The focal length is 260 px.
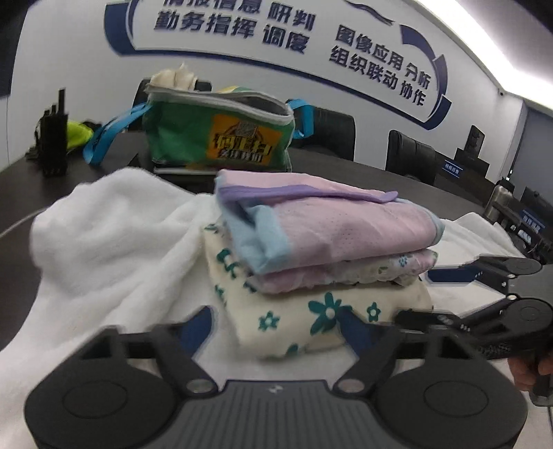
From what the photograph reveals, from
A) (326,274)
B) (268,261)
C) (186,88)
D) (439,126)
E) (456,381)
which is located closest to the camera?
(456,381)

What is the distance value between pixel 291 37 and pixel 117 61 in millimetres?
1516

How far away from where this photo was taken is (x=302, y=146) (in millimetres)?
1380

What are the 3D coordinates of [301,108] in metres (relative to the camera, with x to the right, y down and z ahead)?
(0.057, -0.313, 0.503)

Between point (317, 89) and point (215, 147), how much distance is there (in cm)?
214.6

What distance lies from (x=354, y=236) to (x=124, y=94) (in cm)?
235.3

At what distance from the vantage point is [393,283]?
189mm

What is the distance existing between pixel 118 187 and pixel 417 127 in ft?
10.658

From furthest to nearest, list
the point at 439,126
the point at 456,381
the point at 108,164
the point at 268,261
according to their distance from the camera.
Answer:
the point at 439,126
the point at 108,164
the point at 268,261
the point at 456,381

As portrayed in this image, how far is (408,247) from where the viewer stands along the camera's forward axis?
0.525 ft

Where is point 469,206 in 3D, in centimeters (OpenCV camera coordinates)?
(95.4, -22.0, 99.3)

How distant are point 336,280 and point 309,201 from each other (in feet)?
0.169

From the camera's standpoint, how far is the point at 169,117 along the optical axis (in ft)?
1.159

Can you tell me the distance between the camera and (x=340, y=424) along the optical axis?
4.6 cm

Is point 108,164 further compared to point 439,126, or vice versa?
point 439,126

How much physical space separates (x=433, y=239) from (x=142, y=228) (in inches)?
9.14

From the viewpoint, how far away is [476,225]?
22.04 inches

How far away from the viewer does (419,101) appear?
2.261 m

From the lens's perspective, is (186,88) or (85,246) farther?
(186,88)

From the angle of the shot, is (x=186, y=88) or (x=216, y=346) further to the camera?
(x=186, y=88)

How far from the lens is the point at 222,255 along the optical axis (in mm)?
187

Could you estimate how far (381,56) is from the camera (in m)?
1.891

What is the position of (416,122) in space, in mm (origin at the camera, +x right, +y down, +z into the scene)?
(1651, -1518, 2422)
